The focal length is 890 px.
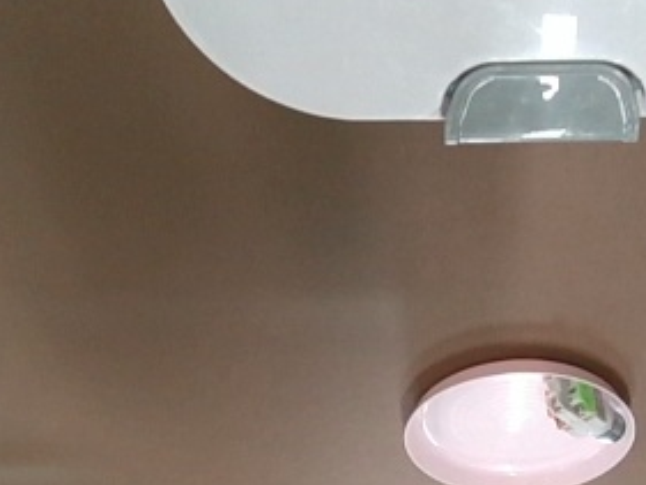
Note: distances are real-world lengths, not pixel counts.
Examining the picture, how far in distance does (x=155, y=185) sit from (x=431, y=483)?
397mm

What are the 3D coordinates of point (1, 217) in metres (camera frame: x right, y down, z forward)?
(-0.191, -0.013, 0.570)

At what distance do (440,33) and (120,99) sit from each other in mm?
262

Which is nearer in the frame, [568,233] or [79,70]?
[79,70]

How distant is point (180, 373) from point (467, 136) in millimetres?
435

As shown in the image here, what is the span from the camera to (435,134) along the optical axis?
49.1 centimetres

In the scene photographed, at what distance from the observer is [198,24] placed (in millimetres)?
281

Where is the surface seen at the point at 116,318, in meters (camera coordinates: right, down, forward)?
(-0.141, 0.054, 0.635)

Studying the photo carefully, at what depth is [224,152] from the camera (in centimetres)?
51.6

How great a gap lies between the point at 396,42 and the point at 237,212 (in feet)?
0.928

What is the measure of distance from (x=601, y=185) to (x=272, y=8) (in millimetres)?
293

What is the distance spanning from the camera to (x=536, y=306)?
59.1 centimetres

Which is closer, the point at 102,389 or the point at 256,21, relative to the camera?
the point at 256,21

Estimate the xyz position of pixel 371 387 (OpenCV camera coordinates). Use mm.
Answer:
(37, 111, 675)

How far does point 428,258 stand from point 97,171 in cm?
20.2

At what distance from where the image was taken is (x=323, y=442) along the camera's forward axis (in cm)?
73.8

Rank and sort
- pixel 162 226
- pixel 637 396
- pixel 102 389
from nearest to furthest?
pixel 162 226
pixel 637 396
pixel 102 389

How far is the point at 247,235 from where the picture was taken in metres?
0.563

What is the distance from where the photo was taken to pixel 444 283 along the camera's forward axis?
1.905ft

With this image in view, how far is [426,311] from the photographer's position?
604 millimetres

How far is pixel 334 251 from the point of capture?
0.567 meters

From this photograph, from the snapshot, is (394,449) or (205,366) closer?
(205,366)

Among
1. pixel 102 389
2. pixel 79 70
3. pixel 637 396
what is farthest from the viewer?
pixel 102 389
